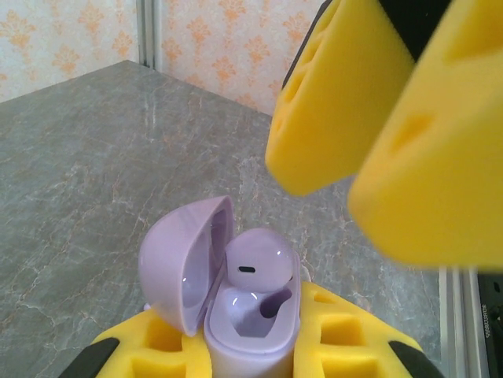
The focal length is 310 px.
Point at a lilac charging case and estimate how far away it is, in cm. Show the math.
Position in the image: (250, 326)
Edge pixels: (141, 286), (299, 286)
Size in pixels = 299 - 141 = 158 px
True size ≈ 3.7 cm
Depth = focal length · true size / size in pixels = 310 · 3.7 / 158 = 7.3 cm
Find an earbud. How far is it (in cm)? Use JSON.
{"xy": [259, 255], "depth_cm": 7.6}
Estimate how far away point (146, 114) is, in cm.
55.1
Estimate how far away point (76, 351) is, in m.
0.259
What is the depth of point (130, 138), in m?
0.490
